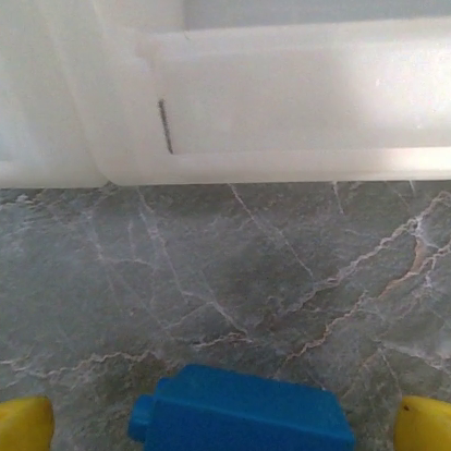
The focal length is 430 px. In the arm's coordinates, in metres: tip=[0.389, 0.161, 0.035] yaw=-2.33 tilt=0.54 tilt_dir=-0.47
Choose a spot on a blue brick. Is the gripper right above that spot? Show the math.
Blue brick: at (241, 441)
Going straight down, the gripper lands at: (225, 418)
Gap right in the picture ~ 0.006 m
Gap up in the picture ~ 0.000 m
Picture right, in the arm's axes = (cos(yaw), sin(yaw)) = (cos(-2.33), sin(-2.33)) = (-0.688, -0.725)
Picture up, in the arm's axes = (-sin(yaw), cos(yaw)) = (0.725, -0.688)
Move = gap right * picture right + gap up * picture up = 0.006 * (-0.688, -0.725) + 0.000 * (0.725, -0.688) = (-0.004, -0.004) m
Target = tip + move = (0.389, 0.161) + (-0.004, -0.004) = (0.385, 0.157) m
Distance to move = sqrt((-0.004)**2 + (-0.004)**2) = 0.006 m
Lined up (within 0.02 m)? 0.006 < 0.02, so yes
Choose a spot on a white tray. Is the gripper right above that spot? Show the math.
White tray: at (328, 109)
Going straight down, the gripper lands at: (225, 418)
Gap right in the picture ~ 0.022 m
Gap up in the picture ~ 0.058 m
Picture right, in the arm's axes = (cos(yaw), sin(yaw)) = (cos(-2.33), sin(-2.33)) = (-0.688, -0.725)
Picture up, in the arm's axes = (-sin(yaw), cos(yaw)) = (0.725, -0.688)
Move = gap right * picture right + gap up * picture up = 0.022 * (-0.688, -0.725) + 0.058 * (0.725, -0.688) = (0.027, -0.056) m
Target = tip + move = (0.389, 0.161) + (0.027, -0.056) = (0.416, 0.105) m
Distance to move = sqrt(0.027**2 + (-0.056)**2) = 0.062 m
Lined up (within 0.02 m)? 0.062 >= 0.02, so no
